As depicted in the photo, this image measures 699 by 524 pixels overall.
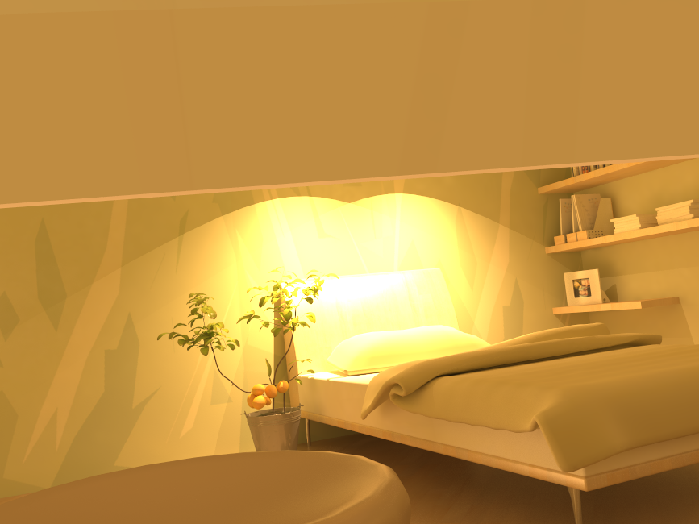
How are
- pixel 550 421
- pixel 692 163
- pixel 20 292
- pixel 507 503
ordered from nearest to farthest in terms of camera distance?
pixel 550 421
pixel 507 503
pixel 20 292
pixel 692 163

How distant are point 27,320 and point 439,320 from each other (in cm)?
218

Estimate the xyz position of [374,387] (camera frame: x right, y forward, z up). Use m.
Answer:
(0.10, 2.75, -0.48)

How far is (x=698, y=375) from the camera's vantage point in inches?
77.3

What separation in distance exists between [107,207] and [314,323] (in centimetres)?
122

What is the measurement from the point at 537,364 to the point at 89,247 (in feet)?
7.40

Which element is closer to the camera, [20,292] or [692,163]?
[20,292]

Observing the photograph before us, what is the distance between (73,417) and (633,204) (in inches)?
134

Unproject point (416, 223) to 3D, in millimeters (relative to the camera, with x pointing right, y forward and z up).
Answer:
(407, 4346, 233)

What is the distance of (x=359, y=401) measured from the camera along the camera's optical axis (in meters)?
3.01

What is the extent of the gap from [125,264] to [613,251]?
2.98 m

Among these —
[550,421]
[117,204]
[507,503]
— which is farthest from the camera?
[117,204]

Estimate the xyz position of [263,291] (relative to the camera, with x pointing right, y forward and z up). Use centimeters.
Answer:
(-47, 391, -16)

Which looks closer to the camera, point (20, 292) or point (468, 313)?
point (20, 292)

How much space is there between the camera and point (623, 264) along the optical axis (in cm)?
451

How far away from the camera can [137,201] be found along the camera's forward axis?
368 centimetres

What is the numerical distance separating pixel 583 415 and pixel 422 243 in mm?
2637

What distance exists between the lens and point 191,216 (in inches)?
149

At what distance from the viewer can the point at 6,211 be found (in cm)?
343

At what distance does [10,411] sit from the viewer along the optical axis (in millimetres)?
3348

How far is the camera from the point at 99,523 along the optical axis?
566mm

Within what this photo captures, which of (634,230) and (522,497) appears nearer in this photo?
(522,497)

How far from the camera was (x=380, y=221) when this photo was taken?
13.9 ft
